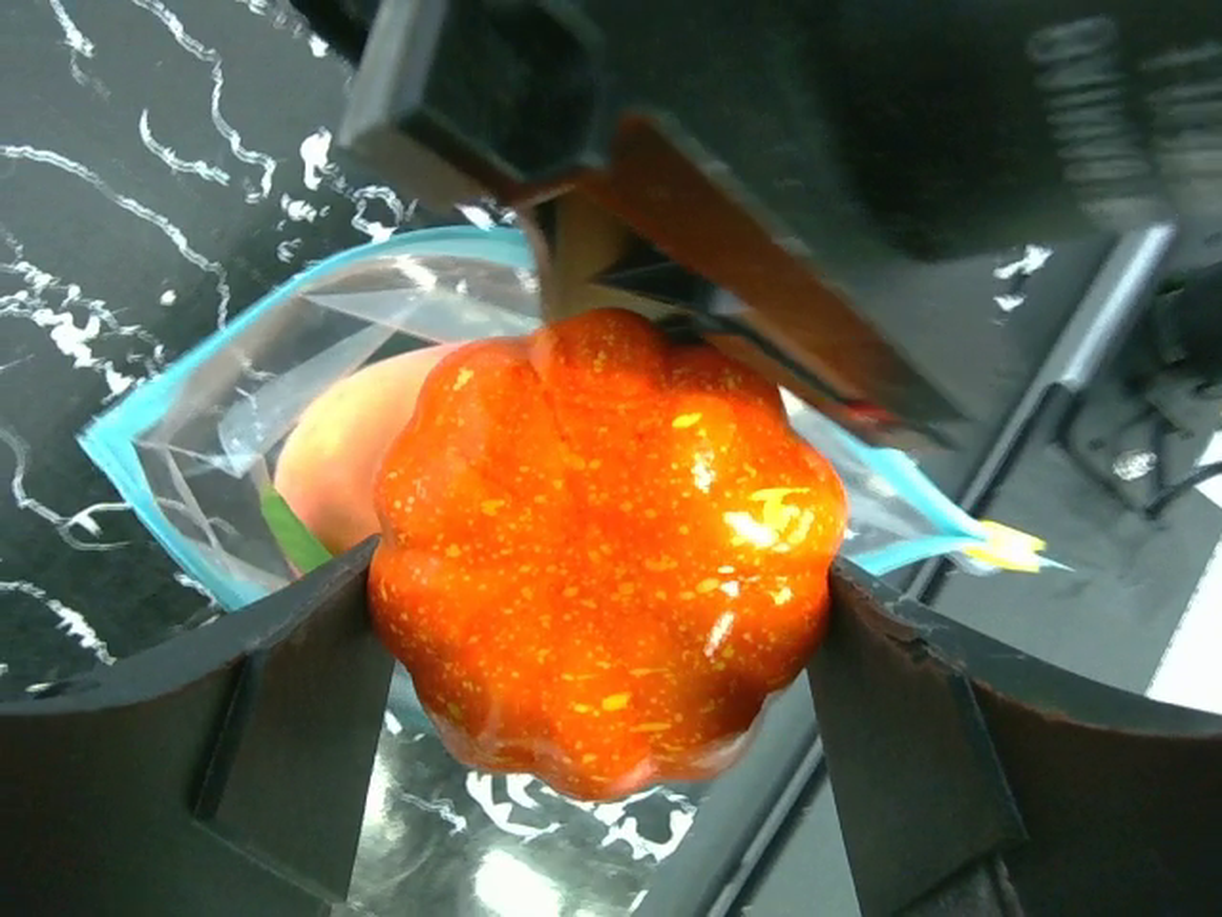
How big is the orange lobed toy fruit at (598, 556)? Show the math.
Real span ≈ 6.9 cm
Edges: (500, 770), (694, 350)
Span in the image = √((694 - 500)² + (770 - 350)²) = 463 px
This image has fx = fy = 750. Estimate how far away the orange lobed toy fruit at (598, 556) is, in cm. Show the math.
Distance = focal length × real span / span in the image = 750 × 6.9 / 463 = 11.2 cm
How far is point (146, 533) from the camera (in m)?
0.271
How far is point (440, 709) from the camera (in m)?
0.095
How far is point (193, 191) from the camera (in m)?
0.288
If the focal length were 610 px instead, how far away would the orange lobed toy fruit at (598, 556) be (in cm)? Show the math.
Distance = focal length × real span / span in the image = 610 × 6.9 / 463 = 9.1 cm
